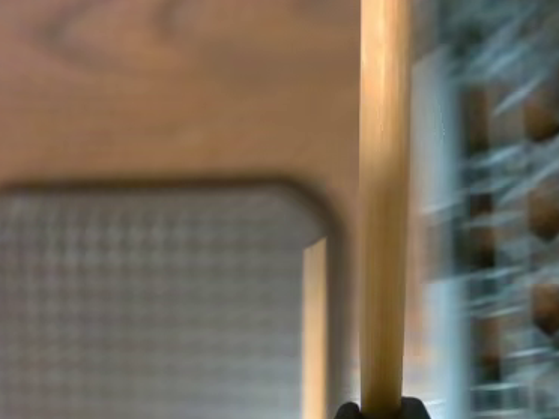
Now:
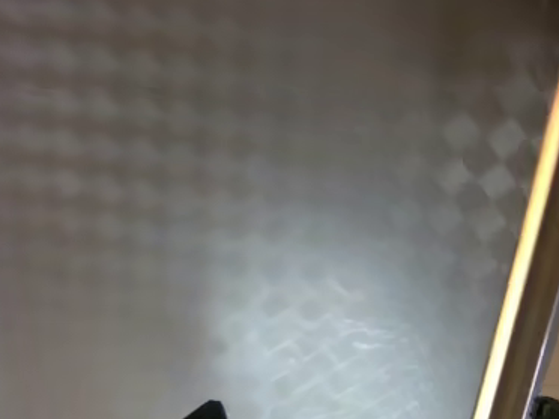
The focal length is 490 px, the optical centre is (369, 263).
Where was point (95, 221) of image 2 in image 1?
[67, 402]
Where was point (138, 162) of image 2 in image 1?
[92, 363]
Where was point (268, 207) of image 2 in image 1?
[165, 383]
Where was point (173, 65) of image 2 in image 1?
[110, 307]
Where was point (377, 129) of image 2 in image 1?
[220, 331]
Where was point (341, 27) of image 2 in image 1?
[194, 279]
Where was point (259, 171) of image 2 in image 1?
[158, 362]
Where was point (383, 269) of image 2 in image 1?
[235, 416]
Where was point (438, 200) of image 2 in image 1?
[259, 369]
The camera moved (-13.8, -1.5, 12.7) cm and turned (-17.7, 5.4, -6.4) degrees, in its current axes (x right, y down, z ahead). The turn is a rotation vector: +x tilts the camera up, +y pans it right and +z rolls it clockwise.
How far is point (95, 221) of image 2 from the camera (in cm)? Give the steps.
In image 1: (67, 402)
Lens distortion: small
With the camera's turn undone = (67, 402) rotated by (17.7, -5.4, 6.4) degrees = (3, 213)
Disparity in x = 3 − 95 = -92 px
Pixels from centre = 3 − 369 = -366 px
Depth = (focal length × move right − pixels from centre × move ahead) ÷ disparity = (490 × (-13.8) − (-366) × 12.7) ÷ (-92) = (-6762 − (-4648.2)) ÷ (-92) = -2113.8 ÷ (-92) = 23.0 cm
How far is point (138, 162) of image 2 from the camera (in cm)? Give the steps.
In image 1: (92, 363)
Lens distortion: small
With the camera's turn undone = (92, 363) rotated by (17.7, -5.4, 6.4) degrees = (28, 176)
Disparity in x = 28 − 138 = -110 px
Pixels from centre = 28 − 369 = -341 px
Depth = (focal length × move right − pixels from centre × move ahead) ÷ disparity = (490 × (-13.8) − (-341) × 12.7) ÷ (-110) = (-6762 − (-4330.7)) ÷ (-110) = -2431.3 ÷ (-110) = 22.1 cm
